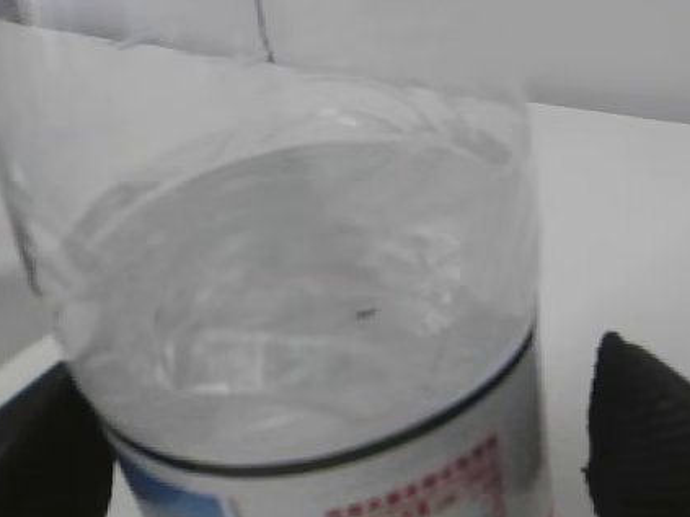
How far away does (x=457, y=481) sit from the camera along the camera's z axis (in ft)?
0.304

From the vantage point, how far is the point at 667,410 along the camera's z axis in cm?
9.7

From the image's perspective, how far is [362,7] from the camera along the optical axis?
0.480m

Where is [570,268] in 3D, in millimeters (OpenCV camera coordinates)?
(87, 4, 309)

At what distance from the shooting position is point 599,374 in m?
0.116

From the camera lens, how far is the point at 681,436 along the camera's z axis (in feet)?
0.303

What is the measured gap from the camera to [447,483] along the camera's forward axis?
0.092m

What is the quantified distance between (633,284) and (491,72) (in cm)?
19.5

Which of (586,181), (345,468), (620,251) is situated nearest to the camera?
(345,468)

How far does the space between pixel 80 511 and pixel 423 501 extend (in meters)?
0.047

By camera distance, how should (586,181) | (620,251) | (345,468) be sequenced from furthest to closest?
(586,181) > (620,251) > (345,468)

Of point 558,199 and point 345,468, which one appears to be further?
point 558,199

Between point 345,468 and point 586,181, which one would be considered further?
point 586,181

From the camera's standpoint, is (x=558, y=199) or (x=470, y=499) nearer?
(x=470, y=499)

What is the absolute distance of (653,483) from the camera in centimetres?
10.0

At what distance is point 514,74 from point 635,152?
0.320 ft

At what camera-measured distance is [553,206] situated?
347 mm

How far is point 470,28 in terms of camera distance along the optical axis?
444 mm

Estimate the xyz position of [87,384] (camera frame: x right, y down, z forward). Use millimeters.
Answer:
(-34, 16, 106)

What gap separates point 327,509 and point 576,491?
15.8 cm

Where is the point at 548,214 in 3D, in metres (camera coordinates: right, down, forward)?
(0.088, -0.019, 0.343)

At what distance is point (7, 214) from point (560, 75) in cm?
30.7
